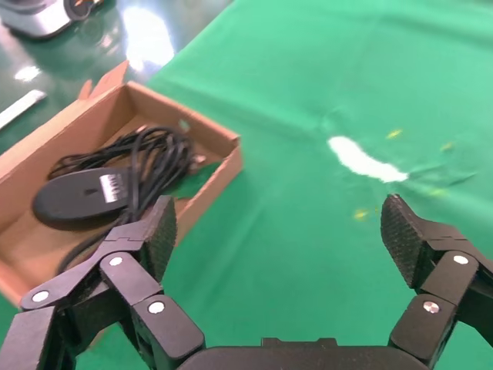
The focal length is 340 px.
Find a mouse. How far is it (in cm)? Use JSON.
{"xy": [78, 196], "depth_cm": 33.6}
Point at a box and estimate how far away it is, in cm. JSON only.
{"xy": [218, 172], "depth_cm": 34.2}
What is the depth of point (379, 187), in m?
0.375
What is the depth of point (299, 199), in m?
0.370
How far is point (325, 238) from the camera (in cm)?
34.6
